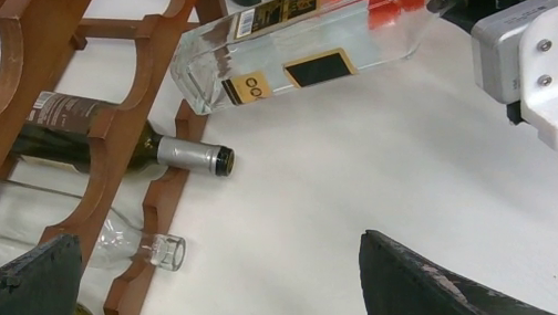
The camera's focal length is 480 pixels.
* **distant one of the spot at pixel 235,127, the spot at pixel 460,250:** spot at pixel 235,127
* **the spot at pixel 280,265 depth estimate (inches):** 16.5
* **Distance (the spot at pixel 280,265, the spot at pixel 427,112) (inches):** 8.2
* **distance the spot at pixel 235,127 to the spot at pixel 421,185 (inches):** 7.5
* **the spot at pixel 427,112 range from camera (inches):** 19.1
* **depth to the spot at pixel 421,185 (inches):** 17.5
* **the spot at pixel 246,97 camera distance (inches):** 16.5
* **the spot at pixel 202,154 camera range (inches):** 17.2
